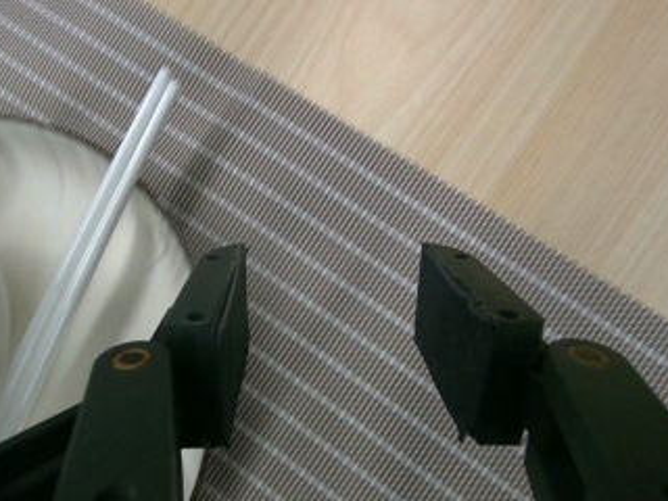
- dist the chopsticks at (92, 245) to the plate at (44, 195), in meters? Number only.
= 0.026
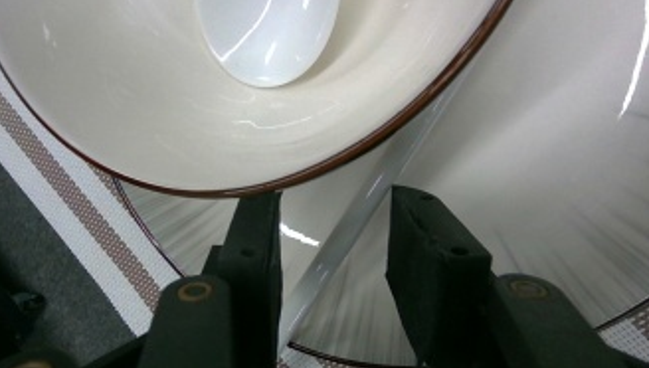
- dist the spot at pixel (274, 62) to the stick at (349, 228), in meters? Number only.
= 0.058
